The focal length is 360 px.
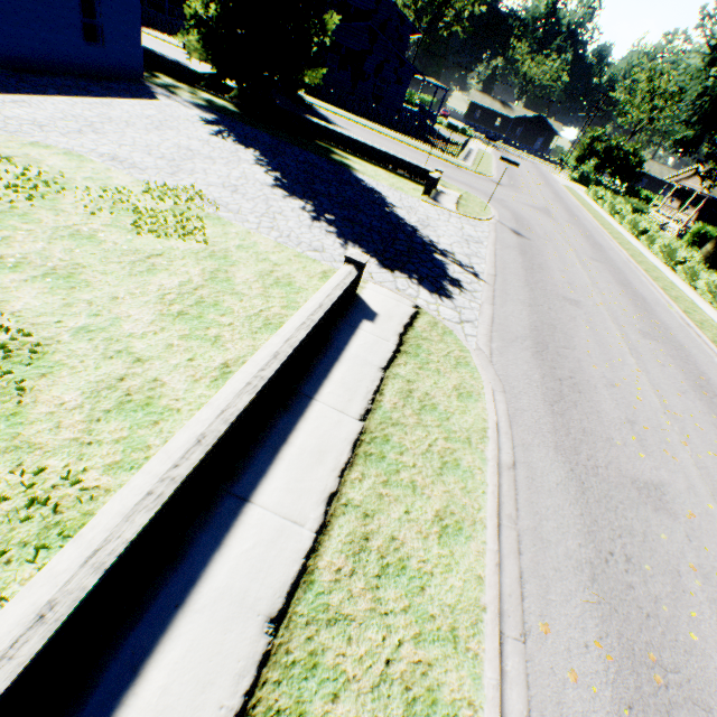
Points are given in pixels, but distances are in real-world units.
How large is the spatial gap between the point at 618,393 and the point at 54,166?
1430cm

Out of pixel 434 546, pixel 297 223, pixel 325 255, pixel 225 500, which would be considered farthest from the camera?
pixel 297 223

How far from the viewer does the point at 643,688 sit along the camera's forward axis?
3822 millimetres

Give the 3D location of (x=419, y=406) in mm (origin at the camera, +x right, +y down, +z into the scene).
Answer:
(1005, 784, 5902)

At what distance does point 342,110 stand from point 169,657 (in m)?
38.1

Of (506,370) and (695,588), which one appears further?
(506,370)

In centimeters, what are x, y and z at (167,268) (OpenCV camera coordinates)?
(-360, -170, 676)

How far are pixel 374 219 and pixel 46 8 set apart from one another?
14.2 m

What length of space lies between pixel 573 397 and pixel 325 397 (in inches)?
223

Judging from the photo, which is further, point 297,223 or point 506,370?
point 297,223

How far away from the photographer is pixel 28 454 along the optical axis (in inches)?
145

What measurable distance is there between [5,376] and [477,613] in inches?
234

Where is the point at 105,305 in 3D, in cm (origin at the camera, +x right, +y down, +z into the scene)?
(-392, -83, 556)

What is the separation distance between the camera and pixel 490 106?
78.6m

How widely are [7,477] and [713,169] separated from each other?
46.1m

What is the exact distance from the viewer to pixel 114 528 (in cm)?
270

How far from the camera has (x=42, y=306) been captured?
516 cm

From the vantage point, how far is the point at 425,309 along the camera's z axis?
334 inches

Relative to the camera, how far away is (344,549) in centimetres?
383

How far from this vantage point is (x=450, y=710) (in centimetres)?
310

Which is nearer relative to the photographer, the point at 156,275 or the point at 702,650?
the point at 702,650

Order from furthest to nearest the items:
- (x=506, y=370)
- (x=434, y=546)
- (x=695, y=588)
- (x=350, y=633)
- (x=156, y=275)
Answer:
(x=506, y=370) → (x=156, y=275) → (x=695, y=588) → (x=434, y=546) → (x=350, y=633)

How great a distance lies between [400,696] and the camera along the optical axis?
307 centimetres
